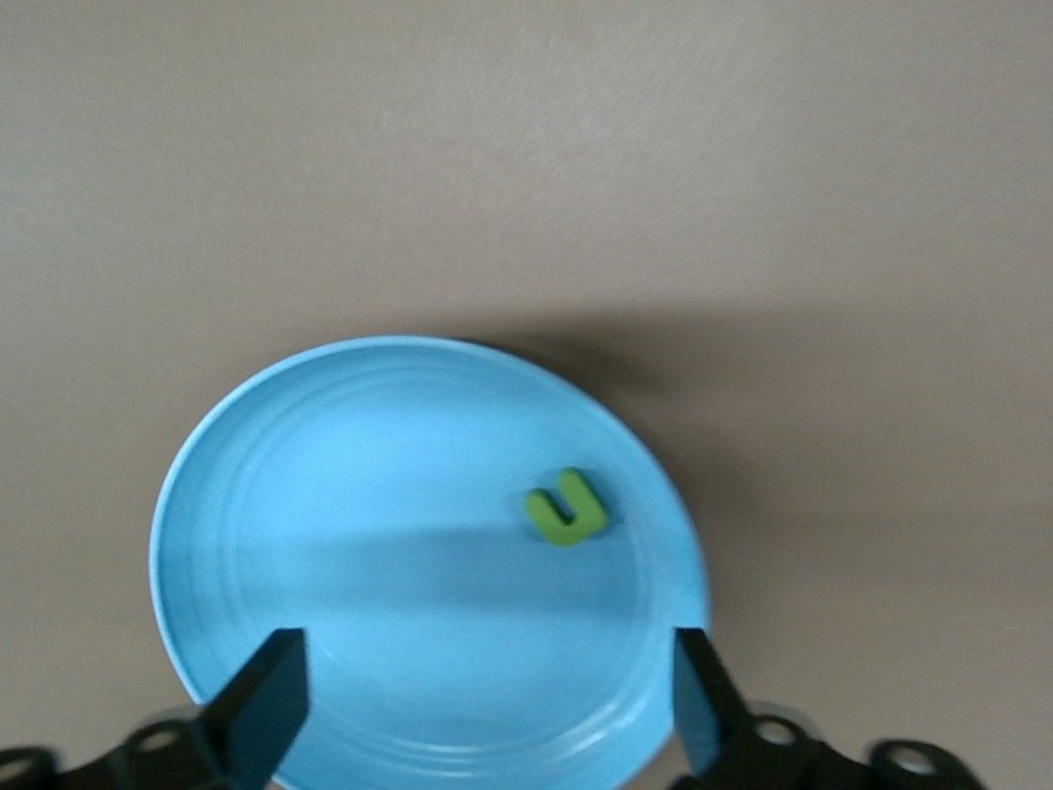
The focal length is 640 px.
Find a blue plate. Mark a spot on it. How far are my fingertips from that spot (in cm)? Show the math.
Where the fingertips would meet: at (491, 643), depth ≈ 16.4 cm
Blue plate: at (341, 502), depth ≈ 23.5 cm
Ahead = object depth − fingertip depth = 23.5 − 16.4 = 7.1 cm
Right of the fingertips ≈ -6.0 cm
Down from the fingertips ≈ -2.5 cm
Total distance = √(ahead² + right² + down²) = √(7.1² + (-6.0)² + (-2.5)²) = 9.6 cm
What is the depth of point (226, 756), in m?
0.112
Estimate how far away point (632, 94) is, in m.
0.196
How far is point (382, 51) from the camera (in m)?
0.199
